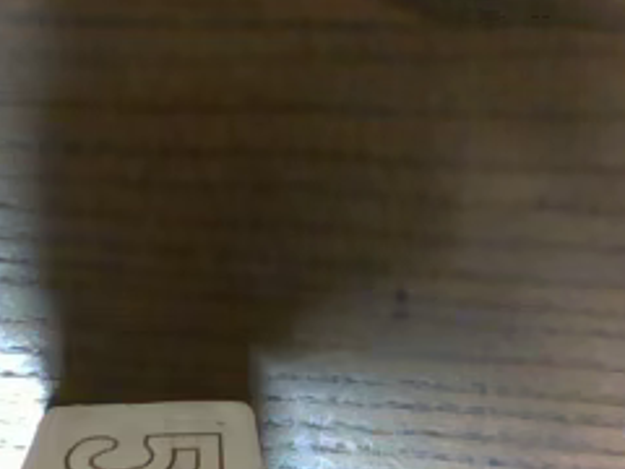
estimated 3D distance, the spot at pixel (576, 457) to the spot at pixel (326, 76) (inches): 2.5
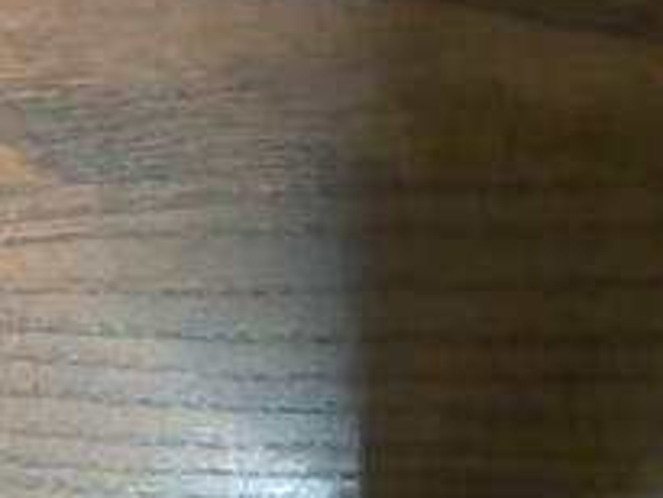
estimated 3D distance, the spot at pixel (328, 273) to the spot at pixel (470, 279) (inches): 0.6
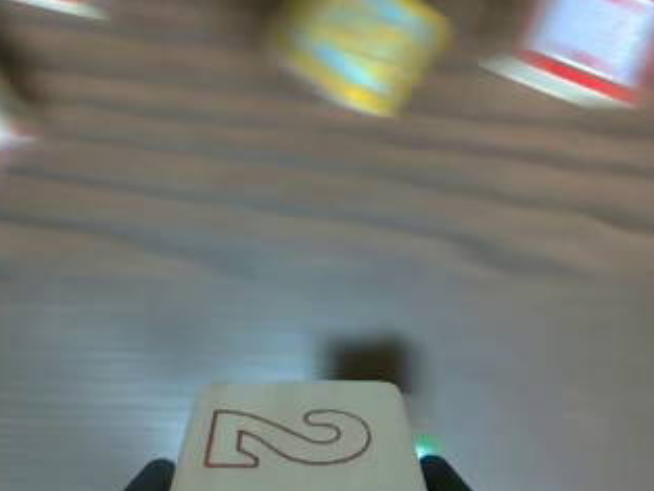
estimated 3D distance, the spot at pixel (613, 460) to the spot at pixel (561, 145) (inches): 4.4
